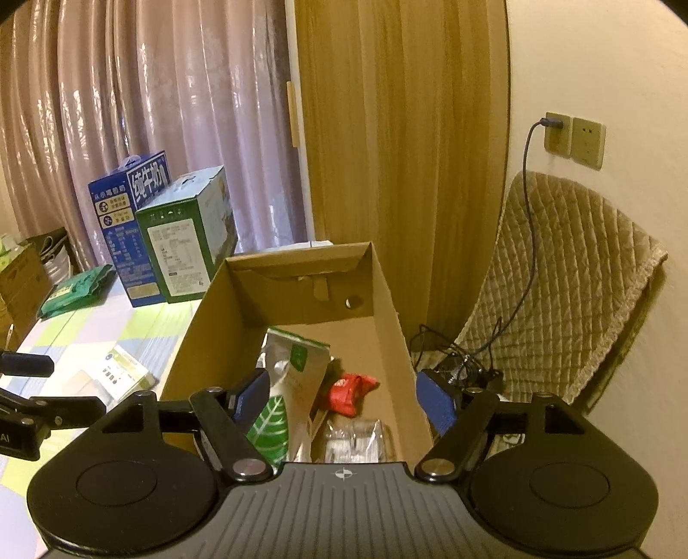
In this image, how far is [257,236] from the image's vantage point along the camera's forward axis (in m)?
1.531

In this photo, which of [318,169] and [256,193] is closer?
[318,169]

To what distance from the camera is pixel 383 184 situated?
69.1 cm

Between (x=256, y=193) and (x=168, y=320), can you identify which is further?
(x=256, y=193)

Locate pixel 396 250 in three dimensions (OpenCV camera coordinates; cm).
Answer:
(15.1, -12.1, 79.7)

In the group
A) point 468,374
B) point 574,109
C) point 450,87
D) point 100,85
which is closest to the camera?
point 574,109

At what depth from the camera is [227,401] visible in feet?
0.311

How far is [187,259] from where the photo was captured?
0.538m

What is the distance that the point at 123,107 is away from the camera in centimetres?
104.3

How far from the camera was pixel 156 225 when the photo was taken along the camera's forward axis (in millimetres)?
492

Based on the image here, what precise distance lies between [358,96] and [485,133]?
322 millimetres

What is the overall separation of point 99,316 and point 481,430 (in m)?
0.749

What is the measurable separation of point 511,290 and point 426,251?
0.246m

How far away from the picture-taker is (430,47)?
513 mm

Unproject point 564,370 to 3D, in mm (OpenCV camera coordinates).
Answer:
(428, 135, 481)

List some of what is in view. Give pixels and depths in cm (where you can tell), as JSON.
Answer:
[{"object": "medicine box", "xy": [125, 374], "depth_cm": 39.7}, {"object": "pouch", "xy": [292, 387]}]

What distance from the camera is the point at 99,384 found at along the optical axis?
0.385 m

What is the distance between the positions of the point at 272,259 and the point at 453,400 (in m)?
0.374
